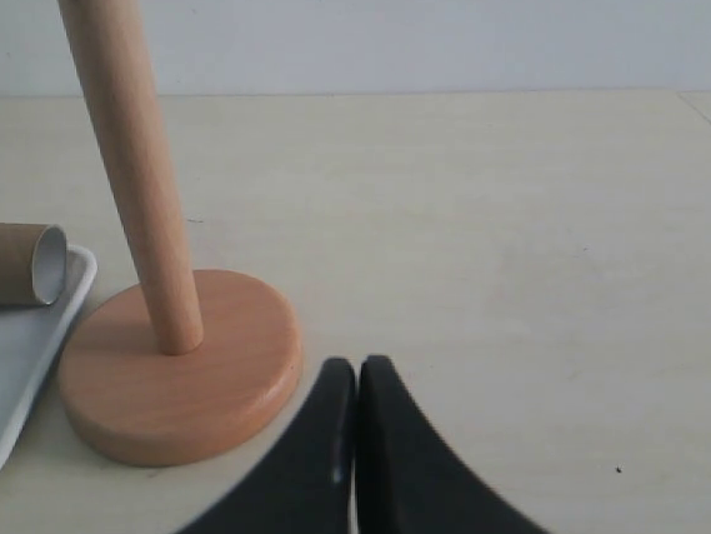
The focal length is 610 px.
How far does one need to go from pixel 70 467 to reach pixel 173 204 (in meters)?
0.138

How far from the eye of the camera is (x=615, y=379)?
0.340 metres

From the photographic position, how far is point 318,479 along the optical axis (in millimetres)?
77

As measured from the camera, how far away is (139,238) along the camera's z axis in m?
0.278

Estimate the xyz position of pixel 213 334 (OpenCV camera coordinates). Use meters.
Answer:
(-0.078, 0.037, 0.342)

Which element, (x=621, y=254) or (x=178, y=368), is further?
(x=621, y=254)

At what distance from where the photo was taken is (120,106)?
230mm

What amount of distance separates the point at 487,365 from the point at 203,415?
6.13 inches

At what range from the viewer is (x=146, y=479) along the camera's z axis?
0.299 m

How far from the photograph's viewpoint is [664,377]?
1.117 ft

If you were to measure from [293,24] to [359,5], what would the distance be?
6.9 cm

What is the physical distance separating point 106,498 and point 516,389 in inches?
8.22

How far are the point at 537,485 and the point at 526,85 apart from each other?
1.566 feet

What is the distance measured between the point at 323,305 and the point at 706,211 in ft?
0.996

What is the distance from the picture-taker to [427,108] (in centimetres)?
62.7

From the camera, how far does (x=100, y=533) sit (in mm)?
279

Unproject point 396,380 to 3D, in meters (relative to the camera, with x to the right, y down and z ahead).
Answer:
(0.007, 0.019, 0.104)

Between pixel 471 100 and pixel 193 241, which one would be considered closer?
pixel 193 241

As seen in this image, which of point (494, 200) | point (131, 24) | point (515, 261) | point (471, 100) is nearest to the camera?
point (131, 24)

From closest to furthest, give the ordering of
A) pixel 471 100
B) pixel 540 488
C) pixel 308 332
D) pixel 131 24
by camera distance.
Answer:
pixel 131 24, pixel 540 488, pixel 308 332, pixel 471 100

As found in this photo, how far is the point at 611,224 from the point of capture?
17.93 inches

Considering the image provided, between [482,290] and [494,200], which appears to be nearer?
[482,290]

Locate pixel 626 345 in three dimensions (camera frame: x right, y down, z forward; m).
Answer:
(0.156, 0.045, 0.359)
